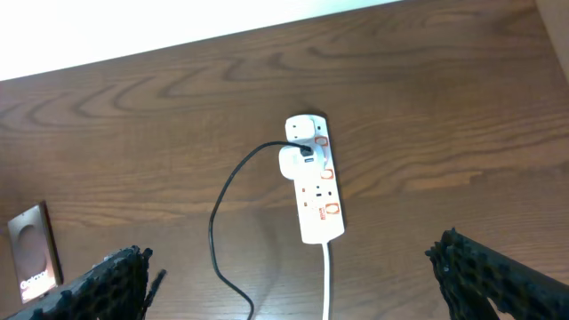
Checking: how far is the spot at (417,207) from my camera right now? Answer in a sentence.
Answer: In this image, the depth of the spot at (417,207) is roughly 44.7 centimetres.
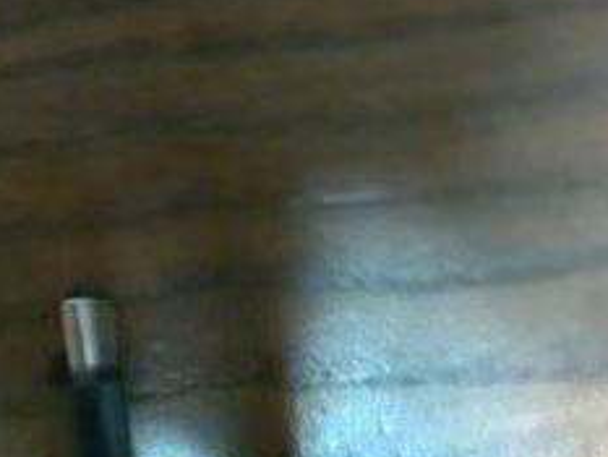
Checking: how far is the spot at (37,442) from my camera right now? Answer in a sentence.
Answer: In this image, the depth of the spot at (37,442) is roughly 8.3 centimetres.
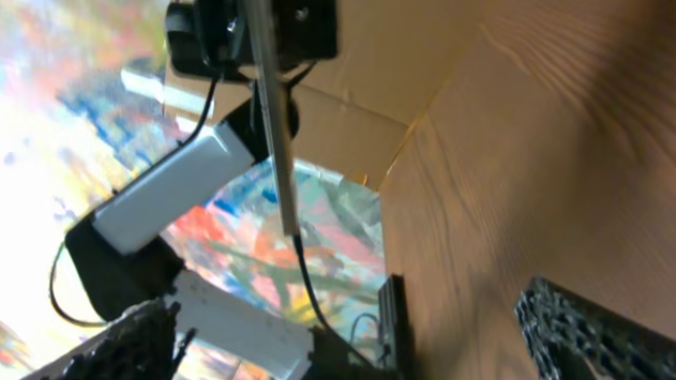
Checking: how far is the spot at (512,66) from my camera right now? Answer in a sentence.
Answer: In this image, the depth of the spot at (512,66) is roughly 52.1 centimetres.
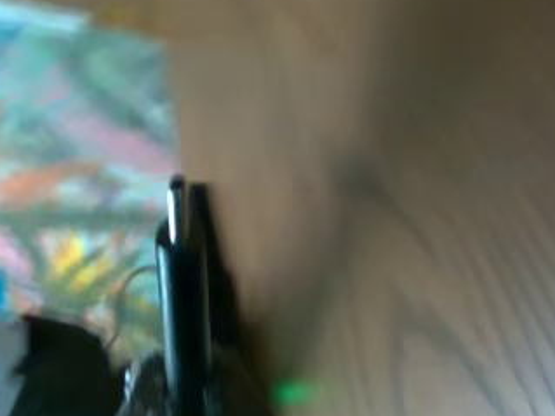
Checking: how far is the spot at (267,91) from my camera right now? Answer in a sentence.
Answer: In this image, the depth of the spot at (267,91) is roughly 44.0 centimetres.
